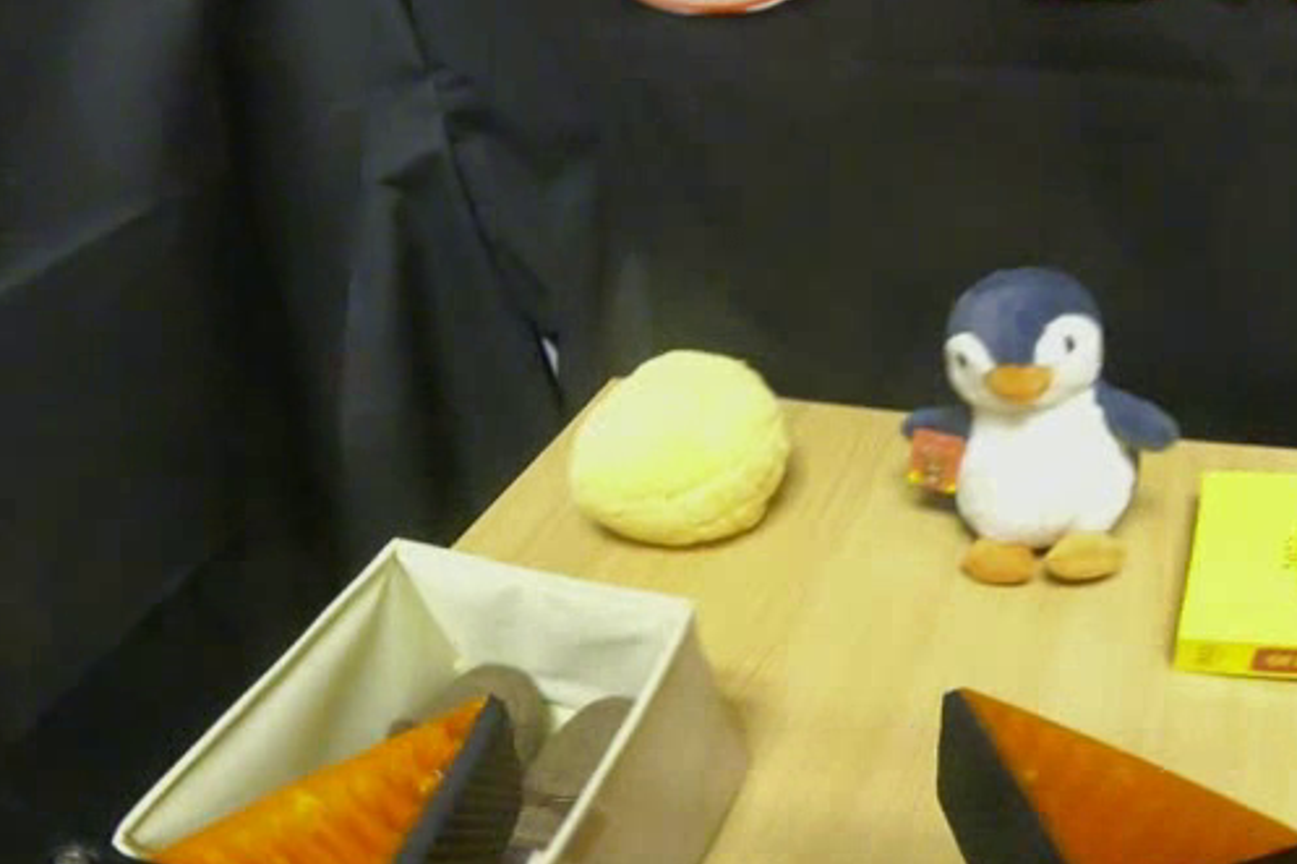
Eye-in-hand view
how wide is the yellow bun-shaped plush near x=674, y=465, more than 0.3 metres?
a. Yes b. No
b
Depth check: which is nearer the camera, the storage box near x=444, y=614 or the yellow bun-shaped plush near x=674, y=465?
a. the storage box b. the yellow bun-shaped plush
a
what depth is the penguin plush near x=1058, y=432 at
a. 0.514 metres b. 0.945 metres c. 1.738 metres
a
